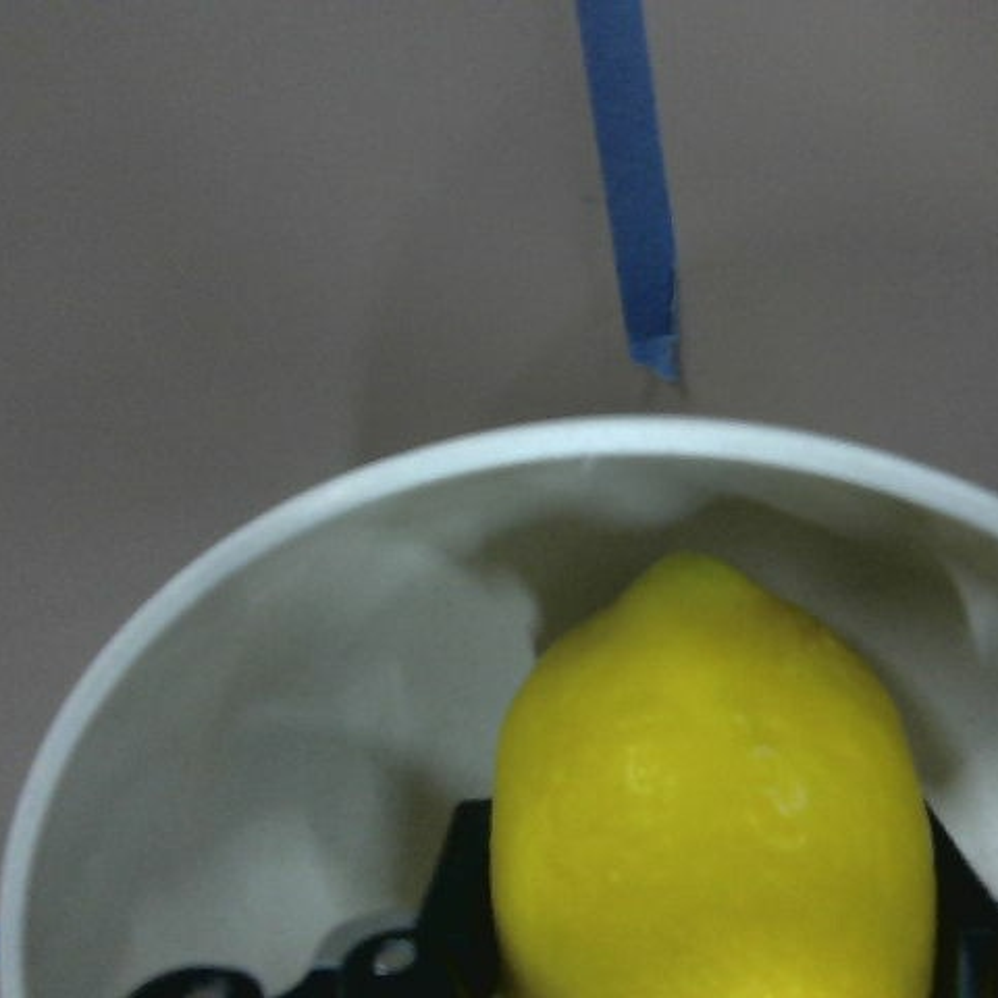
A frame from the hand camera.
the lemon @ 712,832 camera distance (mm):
112
